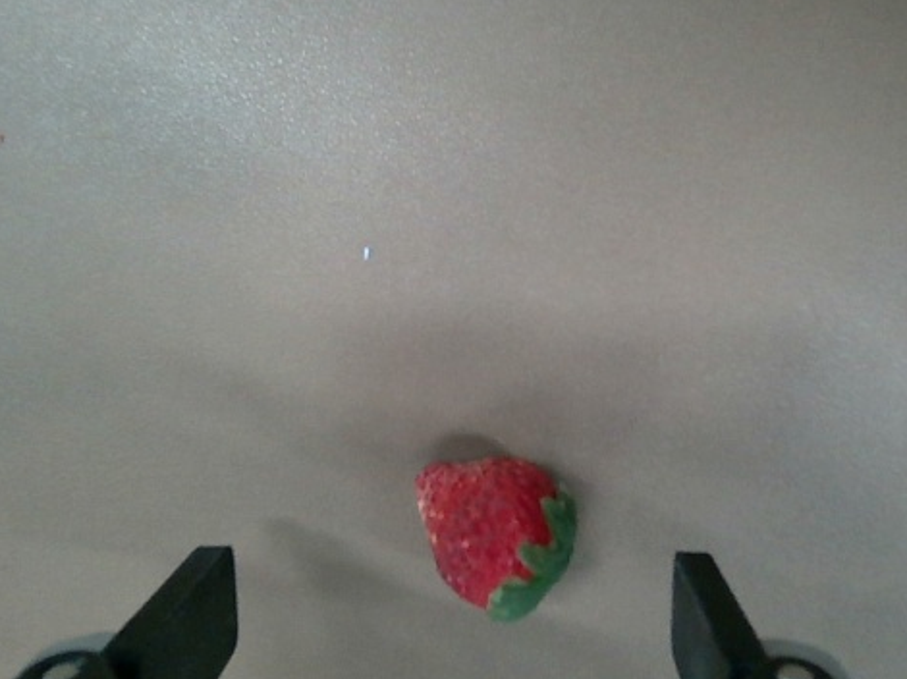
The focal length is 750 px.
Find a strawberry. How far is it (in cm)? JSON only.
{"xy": [498, 519], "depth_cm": 14.8}
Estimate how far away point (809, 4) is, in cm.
16.8
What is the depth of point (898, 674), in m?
0.181
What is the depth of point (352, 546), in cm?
17.5
